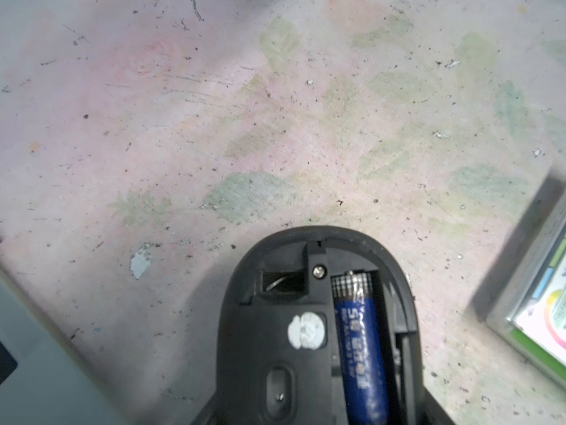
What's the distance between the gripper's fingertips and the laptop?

It measures 0.13 metres.

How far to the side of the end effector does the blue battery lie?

Around 0.01 metres to the right.

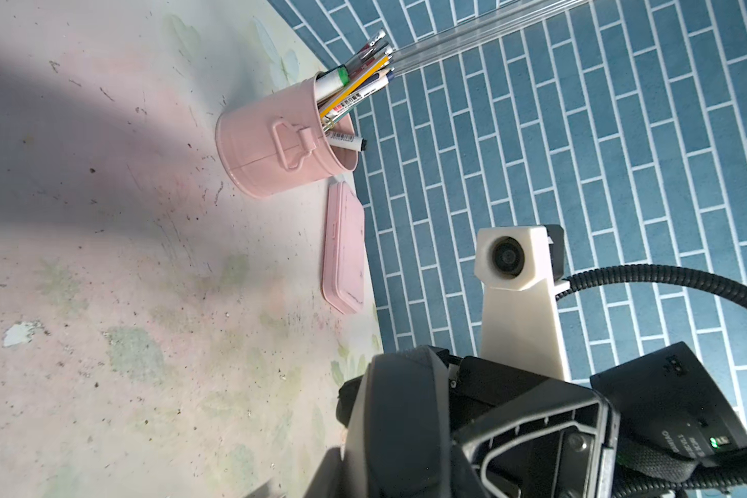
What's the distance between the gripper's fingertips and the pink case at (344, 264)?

It measures 0.41 metres.

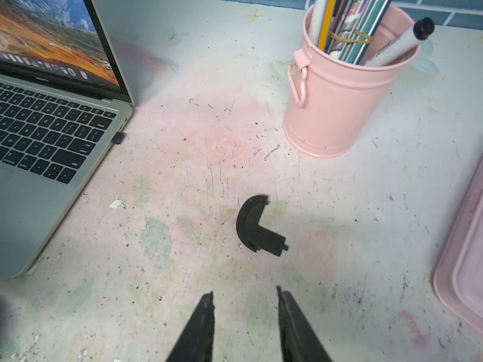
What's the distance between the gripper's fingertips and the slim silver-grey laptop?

It measures 0.38 metres.

